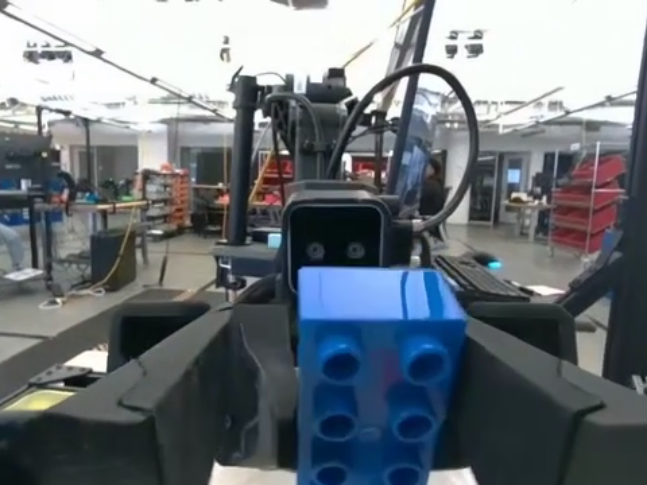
Operator: How far apart, point to point, are the spot at pixel (x=210, y=26) and the spot at pixel (x=123, y=55)? Give it in meters. Reply in plain English.
Robot: It comes to 1.26 metres.
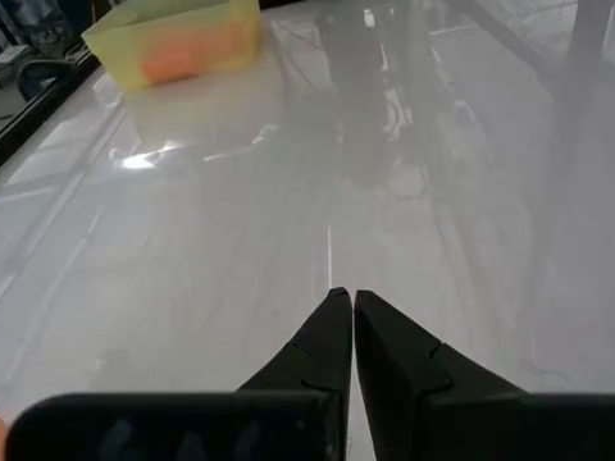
Operator: How far apart, point to point, are the spot at pixel (x=419, y=205) and the spot at pixel (x=490, y=222)? Give it in meters. Reply in plain English.
Robot: It comes to 0.03 metres.
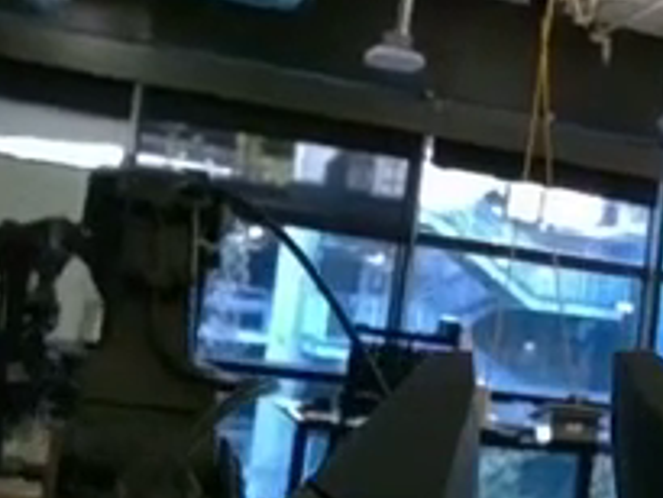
Operator: How far apart, point to point, are the spot at pixel (x=525, y=85) and the spot at pixel (x=140, y=324)? Give it in meters. Reply in plain English.
Robot: It comes to 4.64 metres.
